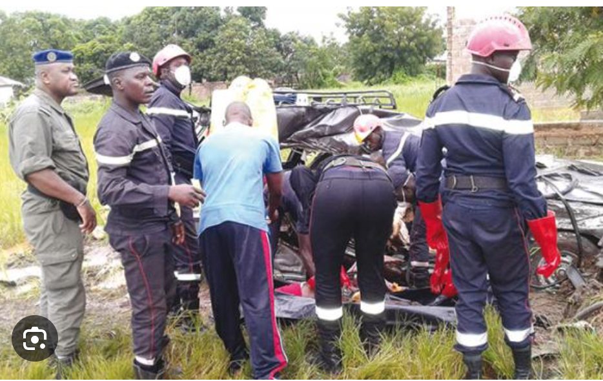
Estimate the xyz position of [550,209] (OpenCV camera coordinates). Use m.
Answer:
(2.03, 0.16, 4.55)

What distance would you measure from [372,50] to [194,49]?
12205mm

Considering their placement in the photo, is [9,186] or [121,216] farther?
[9,186]

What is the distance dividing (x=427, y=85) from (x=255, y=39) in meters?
11.7

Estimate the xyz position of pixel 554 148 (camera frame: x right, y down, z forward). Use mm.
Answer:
(4178, -699, 9234)

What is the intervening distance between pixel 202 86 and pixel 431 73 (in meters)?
17.0

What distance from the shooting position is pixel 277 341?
3.23m

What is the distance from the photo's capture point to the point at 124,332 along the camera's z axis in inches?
154

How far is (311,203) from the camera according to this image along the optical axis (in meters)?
3.59

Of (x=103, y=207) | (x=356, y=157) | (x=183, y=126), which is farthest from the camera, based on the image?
(x=103, y=207)

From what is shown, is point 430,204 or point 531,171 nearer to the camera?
point 531,171

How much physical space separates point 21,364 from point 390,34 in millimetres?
36497

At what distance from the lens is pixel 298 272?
492 centimetres

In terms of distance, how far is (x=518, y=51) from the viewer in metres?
3.06

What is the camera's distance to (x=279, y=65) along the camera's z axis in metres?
33.8

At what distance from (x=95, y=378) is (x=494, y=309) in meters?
2.54

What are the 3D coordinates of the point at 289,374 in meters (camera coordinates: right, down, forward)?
(-0.07, 1.11, 3.37)

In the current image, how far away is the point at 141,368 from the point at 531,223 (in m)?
2.34

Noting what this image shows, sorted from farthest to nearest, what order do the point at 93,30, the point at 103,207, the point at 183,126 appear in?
the point at 93,30 > the point at 103,207 > the point at 183,126

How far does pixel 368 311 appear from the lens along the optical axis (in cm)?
349

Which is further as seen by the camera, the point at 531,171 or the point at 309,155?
the point at 309,155

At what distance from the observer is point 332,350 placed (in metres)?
3.40

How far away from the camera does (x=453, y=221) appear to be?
10.3 feet
